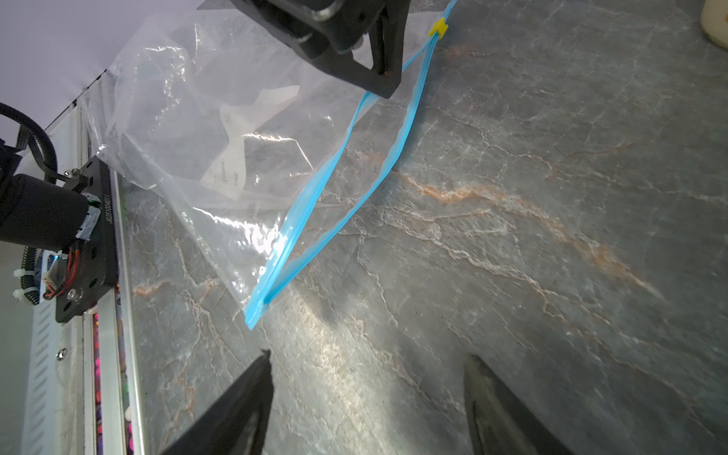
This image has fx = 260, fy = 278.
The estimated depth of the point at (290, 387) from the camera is 0.165 meters.
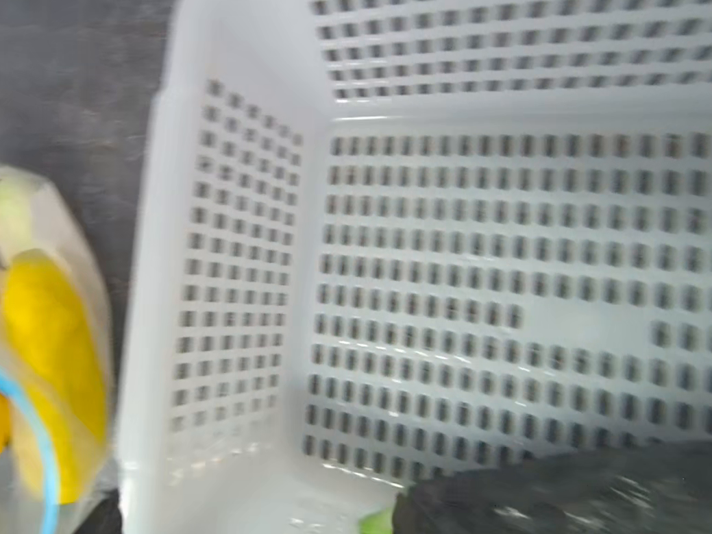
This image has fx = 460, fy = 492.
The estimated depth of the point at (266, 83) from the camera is 0.225 meters.
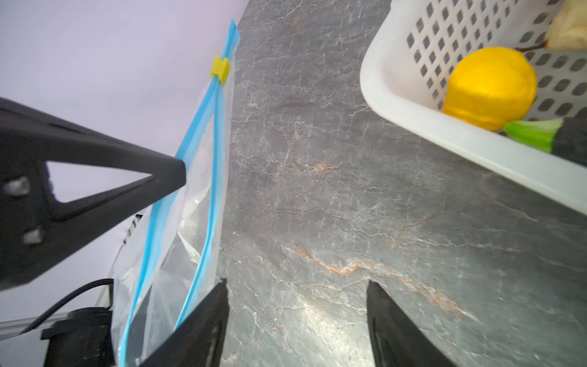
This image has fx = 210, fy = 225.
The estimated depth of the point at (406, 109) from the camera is 0.114 meters.
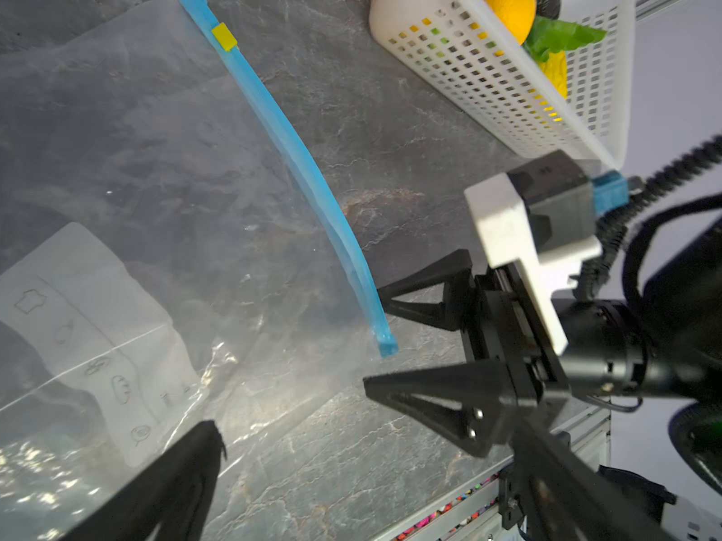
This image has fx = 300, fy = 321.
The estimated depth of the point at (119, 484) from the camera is 0.172 meters.
